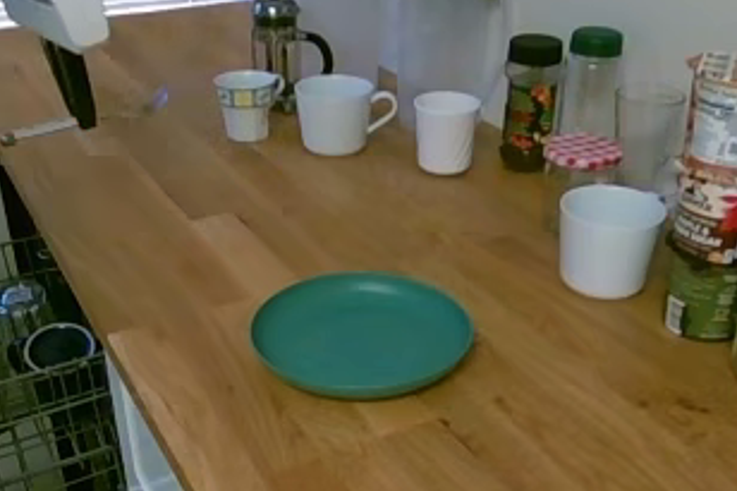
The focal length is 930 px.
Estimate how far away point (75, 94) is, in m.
0.968
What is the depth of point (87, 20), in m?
0.860
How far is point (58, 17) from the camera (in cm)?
84.6
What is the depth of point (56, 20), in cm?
84.7
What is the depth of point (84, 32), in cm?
86.3
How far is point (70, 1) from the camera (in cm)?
84.7
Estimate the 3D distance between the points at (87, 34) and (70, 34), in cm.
1.6
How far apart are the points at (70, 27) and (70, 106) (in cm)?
13.5
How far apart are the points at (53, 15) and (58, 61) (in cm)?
9.7
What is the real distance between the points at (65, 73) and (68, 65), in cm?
0.8
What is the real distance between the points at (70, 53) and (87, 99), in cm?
5.3
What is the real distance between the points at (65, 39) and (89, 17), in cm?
3.0
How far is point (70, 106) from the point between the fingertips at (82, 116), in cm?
2.2
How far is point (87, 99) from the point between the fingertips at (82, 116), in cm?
2.5
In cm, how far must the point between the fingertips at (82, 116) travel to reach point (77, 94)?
3.2
